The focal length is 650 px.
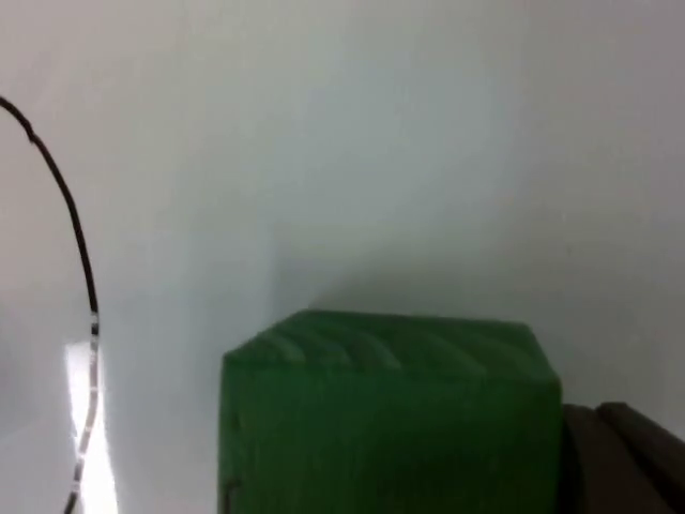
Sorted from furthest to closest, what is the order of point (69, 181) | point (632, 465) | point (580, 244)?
point (69, 181) → point (580, 244) → point (632, 465)

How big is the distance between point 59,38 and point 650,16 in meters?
0.126

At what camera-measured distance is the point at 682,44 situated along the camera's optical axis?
0.126 metres

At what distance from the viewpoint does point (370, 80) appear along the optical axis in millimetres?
138

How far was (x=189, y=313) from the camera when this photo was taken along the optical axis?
0.489 feet

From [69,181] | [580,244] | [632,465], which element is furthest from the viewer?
[69,181]

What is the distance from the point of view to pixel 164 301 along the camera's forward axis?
150 millimetres

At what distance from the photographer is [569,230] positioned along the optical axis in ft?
0.434

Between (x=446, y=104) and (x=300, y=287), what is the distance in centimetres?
5.0

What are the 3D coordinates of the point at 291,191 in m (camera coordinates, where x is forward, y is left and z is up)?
(0.143, 0.011, 0.019)

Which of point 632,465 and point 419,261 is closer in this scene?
point 632,465

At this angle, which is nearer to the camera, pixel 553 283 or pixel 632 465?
pixel 632 465

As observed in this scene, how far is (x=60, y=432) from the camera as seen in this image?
157 millimetres

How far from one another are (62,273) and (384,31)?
92 mm

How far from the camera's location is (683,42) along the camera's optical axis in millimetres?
126

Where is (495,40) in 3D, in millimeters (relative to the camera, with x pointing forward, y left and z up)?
(133, -31, 48)

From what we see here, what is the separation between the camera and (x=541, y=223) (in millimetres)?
133

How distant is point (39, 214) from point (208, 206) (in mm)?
42

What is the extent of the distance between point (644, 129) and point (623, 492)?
74mm

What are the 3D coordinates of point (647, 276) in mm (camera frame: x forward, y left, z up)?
(130, -60, 0)

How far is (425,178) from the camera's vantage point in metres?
0.137

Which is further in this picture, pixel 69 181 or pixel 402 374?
pixel 69 181

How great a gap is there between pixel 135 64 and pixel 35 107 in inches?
1.05
